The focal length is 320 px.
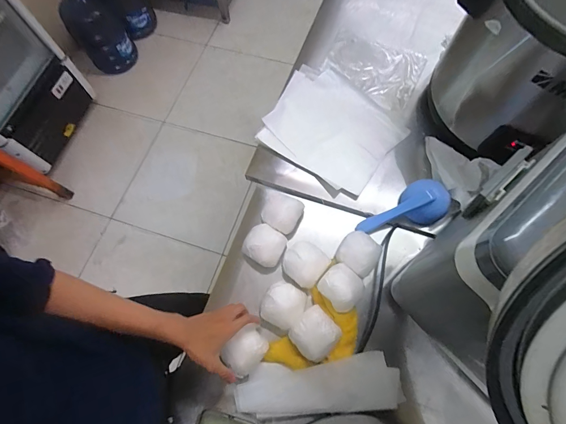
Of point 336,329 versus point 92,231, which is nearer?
point 336,329

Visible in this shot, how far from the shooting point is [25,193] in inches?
71.47

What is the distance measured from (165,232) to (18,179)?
97.6 centimetres

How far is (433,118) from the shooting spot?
802mm

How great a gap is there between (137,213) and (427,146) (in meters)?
1.476

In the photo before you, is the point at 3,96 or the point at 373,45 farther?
the point at 3,96

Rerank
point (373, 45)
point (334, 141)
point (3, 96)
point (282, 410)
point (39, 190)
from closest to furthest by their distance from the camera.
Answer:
point (282, 410) < point (334, 141) < point (373, 45) < point (3, 96) < point (39, 190)

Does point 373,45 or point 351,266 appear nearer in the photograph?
point 351,266

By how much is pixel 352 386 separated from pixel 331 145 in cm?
53.4

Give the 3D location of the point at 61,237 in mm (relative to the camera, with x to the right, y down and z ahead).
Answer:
(-1157, 132, 1653)

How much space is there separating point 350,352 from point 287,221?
0.285 meters

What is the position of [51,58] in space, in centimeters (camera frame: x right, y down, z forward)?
(-123.2, -81.7, 167.9)

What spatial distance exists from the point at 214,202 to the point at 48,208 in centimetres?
91.0

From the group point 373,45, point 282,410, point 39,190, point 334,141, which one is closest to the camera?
point 282,410

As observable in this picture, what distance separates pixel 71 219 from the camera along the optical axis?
1.717 m

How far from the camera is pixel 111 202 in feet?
5.786

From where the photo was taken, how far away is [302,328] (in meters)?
0.578

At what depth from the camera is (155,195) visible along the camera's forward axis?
173.4 centimetres

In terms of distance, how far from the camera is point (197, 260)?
5.403 feet

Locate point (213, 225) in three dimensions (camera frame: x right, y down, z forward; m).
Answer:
(-0.371, 0.074, 1.675)

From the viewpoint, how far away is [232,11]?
2318 mm

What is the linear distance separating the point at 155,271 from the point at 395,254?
4.253 ft

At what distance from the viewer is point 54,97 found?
1.771 meters
